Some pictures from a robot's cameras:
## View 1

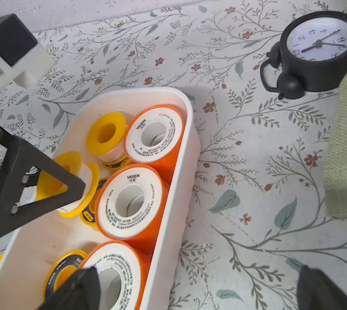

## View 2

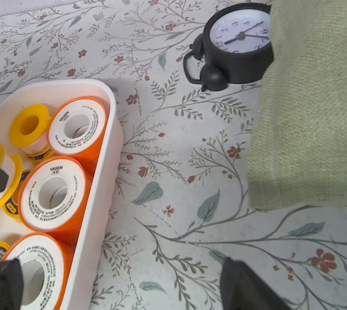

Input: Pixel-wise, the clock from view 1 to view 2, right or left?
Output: Left.
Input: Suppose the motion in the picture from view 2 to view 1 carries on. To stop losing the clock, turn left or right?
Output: Right.
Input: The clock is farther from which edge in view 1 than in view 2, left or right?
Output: Left.
